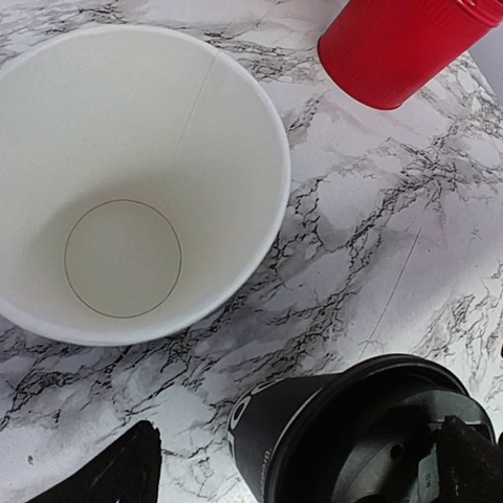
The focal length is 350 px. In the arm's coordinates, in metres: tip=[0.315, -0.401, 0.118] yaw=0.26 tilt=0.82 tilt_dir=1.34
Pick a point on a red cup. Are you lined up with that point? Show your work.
Red cup: at (383, 47)
Going straight down, the gripper lands at: (293, 440)
Error right in the image: about 0.102 m
Error up in the image: about 0.250 m
Image right, in the arm's axes = (cos(yaw), sin(yaw)) = (cos(0.26), sin(0.26)) = (0.966, 0.257)
Image up, in the arm's axes = (-sin(yaw), cos(yaw)) = (-0.257, 0.966)
Move = error right * image right + error up * image up = 0.102 * (0.966, 0.257) + 0.250 * (-0.257, 0.966) = (0.034, 0.268) m
Goal = tip + move = (0.315, -0.401) + (0.034, 0.268) = (0.349, -0.133) m
Distance to move = sqrt(0.034^2 + 0.268^2) = 0.270 m
Lined up (within 0.02 m)? 0.270 >= 0.02, so no
